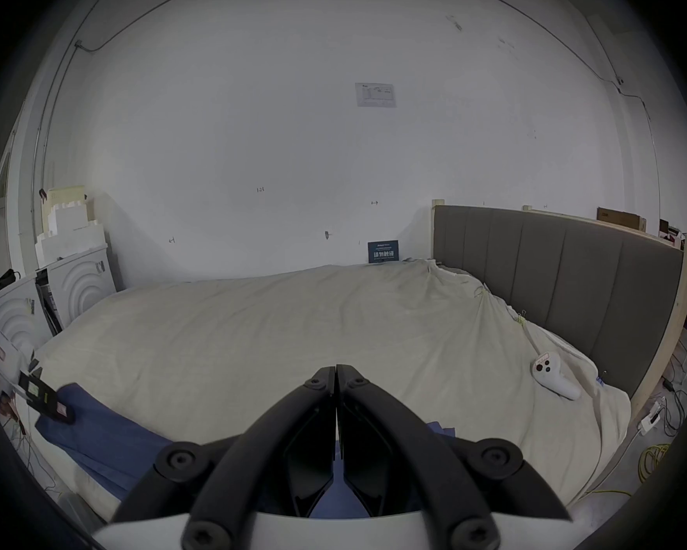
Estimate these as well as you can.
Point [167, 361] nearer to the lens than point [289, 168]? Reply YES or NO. YES.
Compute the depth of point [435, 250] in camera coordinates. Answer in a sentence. It's about 1105 mm away.
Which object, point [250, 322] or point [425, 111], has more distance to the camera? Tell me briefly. Point [425, 111].
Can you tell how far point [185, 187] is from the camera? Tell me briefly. Roughly 1016 mm from the viewpoint.
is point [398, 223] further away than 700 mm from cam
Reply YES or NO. YES.
